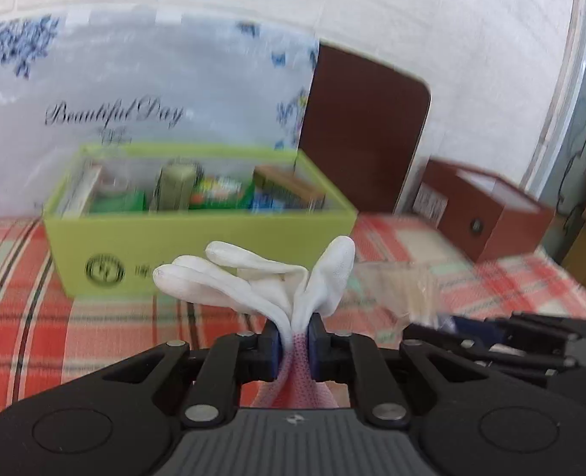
In this image, the depth of point (208, 6) is roughly 28.9 cm.
For point (457, 389) versus the white glove seen at (273, 278), the deeper object is the white glove seen at (273, 278).
Along the camera's viewing axis, point (410, 151) is 48.5 cm out.
Looking through the camera, point (48, 183) is about 30.8 cm away.
Point (550, 197) appears at a camera distance of 78.2 cm.
